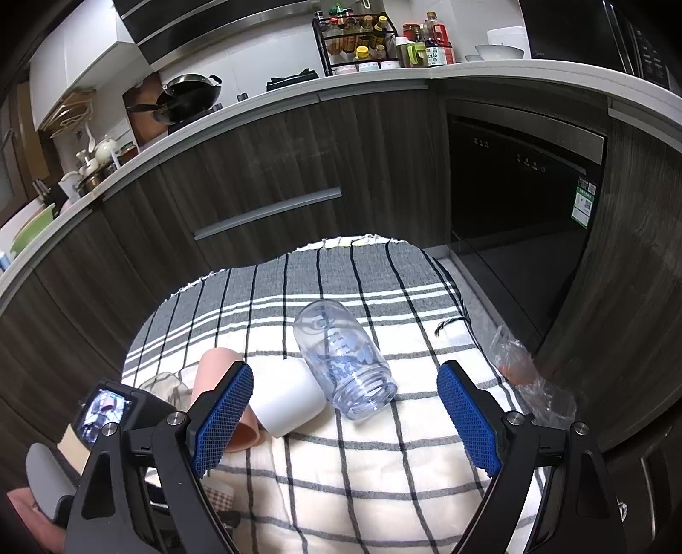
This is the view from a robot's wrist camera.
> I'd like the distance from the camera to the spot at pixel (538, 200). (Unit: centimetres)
42.4
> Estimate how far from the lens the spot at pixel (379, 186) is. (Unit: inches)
34.1
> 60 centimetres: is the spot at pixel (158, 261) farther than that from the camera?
Yes
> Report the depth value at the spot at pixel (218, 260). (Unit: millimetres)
972
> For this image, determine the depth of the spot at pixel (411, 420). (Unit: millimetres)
229
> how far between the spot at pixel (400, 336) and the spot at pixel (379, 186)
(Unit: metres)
0.708
